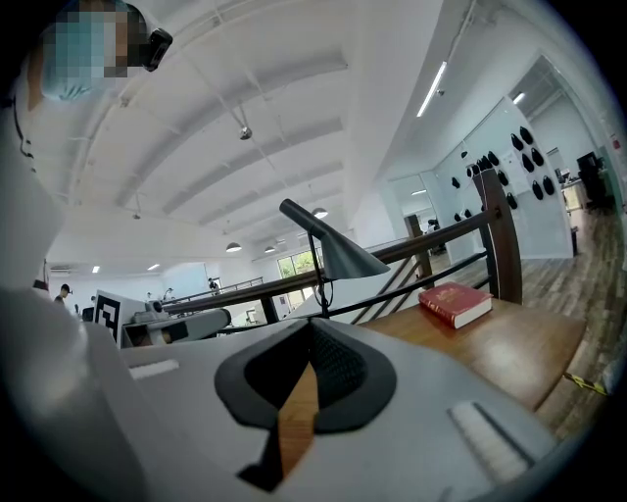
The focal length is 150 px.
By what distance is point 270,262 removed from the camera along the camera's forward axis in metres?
6.425

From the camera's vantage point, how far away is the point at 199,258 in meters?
4.656

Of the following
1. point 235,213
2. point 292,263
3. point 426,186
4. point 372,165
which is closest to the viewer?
point 372,165

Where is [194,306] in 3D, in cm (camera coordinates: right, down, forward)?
(-78.2, 40.5, 82.2)

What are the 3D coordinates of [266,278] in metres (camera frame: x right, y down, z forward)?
(-1.899, 1.432, 6.419)

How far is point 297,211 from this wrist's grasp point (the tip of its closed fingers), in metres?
0.335

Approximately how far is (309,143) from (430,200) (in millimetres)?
3184

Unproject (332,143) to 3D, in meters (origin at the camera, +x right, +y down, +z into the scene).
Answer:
(0.588, -2.615, 3.288)

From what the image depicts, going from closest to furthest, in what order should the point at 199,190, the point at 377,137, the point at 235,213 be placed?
the point at 377,137, the point at 199,190, the point at 235,213

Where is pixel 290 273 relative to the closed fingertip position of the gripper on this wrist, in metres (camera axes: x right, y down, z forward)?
(-0.807, 1.069, 6.174)

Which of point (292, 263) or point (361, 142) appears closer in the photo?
point (361, 142)

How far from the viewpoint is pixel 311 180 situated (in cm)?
446.9

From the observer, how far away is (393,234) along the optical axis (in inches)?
118.31

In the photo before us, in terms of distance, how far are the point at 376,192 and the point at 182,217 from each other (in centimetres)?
584.4

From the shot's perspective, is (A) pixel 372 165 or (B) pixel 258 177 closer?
(A) pixel 372 165

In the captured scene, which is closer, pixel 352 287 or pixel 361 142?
pixel 352 287

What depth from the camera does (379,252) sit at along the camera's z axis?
27.06 inches

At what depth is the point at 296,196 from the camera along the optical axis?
17.042 feet

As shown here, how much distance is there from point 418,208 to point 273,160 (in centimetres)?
387.2

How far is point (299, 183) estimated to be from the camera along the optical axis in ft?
14.861

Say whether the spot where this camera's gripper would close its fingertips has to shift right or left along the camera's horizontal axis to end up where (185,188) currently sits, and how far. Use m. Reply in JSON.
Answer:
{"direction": "left", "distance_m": 3.237}

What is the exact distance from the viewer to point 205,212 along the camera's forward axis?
4366mm

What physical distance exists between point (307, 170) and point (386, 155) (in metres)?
2.757

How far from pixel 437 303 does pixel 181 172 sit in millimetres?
4397

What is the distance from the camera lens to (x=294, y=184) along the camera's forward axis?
179.03 inches

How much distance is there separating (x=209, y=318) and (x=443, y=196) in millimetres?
4408

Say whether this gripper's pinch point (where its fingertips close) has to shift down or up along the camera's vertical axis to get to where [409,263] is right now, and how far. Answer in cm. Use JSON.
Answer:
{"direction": "down", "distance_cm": 18.8}
